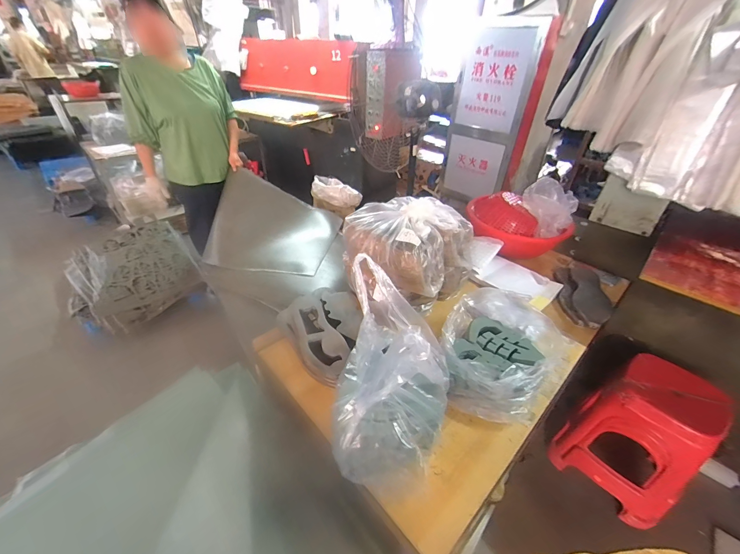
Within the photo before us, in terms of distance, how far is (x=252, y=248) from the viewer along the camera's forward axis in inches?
74.16

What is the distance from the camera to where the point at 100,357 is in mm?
1877

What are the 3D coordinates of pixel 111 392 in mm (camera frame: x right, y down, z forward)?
(-1523, 684, 1871)

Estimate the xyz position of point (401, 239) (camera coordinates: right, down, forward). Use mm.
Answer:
(89, -106, 906)

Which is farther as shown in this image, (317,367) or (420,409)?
(317,367)

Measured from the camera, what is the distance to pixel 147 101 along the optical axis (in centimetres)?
154.9

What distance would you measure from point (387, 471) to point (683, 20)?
4.352 feet

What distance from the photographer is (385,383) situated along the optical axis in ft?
1.615

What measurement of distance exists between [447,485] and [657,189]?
3.815 ft

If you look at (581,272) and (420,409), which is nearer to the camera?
(420,409)

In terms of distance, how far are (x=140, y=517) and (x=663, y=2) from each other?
193.3cm

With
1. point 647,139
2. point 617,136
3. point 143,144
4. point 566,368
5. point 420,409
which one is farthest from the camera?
point 143,144

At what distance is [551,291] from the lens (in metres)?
1.153

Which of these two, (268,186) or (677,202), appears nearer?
(677,202)

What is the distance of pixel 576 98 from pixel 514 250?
56.4 centimetres

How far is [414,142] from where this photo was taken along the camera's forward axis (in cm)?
165.5

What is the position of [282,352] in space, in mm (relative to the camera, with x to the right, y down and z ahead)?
(-226, 195, 819)

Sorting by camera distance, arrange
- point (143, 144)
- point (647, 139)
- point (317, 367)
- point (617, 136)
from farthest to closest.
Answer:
point (143, 144) → point (617, 136) → point (647, 139) → point (317, 367)

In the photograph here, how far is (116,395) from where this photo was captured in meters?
1.870

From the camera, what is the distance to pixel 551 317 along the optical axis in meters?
1.058

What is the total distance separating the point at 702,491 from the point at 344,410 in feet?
5.664

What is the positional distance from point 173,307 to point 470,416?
6.391 ft

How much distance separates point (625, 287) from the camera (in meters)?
1.273
